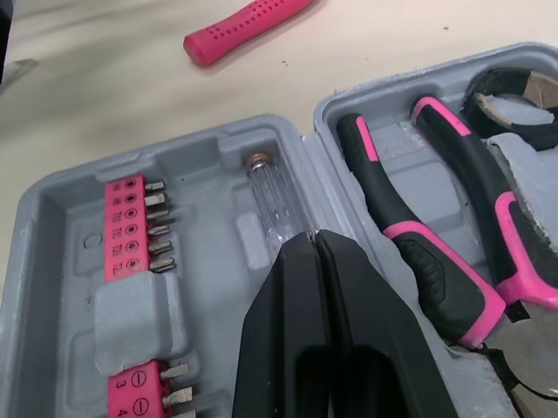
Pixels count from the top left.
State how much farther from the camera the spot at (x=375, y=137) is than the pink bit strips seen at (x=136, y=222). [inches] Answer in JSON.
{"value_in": 1.0}
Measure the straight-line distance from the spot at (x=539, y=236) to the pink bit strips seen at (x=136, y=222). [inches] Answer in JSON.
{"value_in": 5.8}
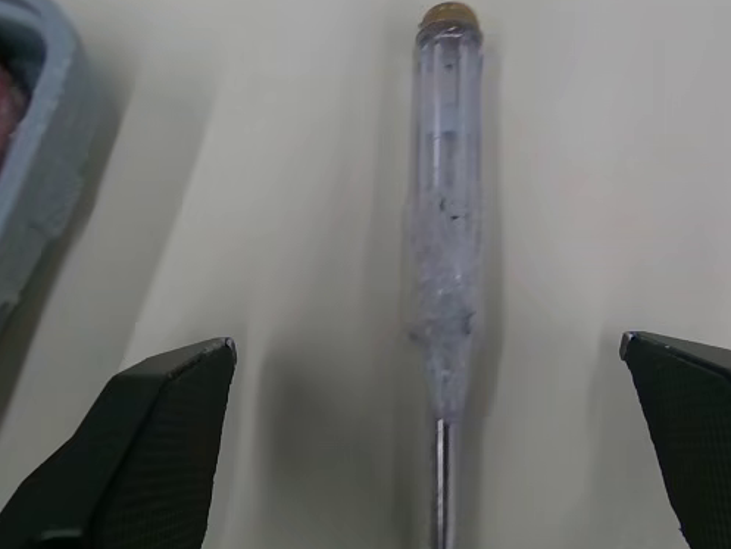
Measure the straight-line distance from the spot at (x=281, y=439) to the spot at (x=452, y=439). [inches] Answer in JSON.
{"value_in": 1.2}
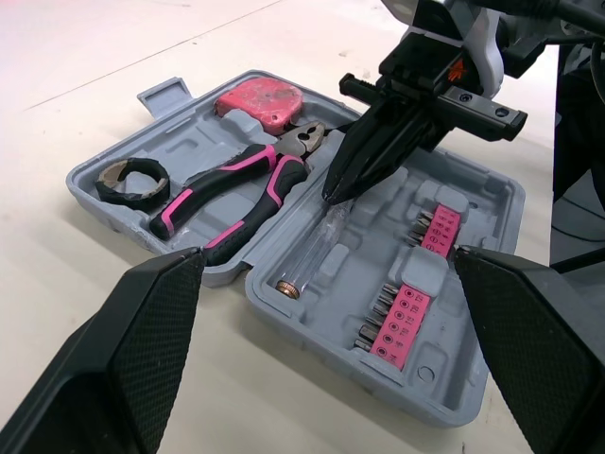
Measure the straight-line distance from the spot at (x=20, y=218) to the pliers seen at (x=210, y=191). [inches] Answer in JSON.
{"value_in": 4.4}
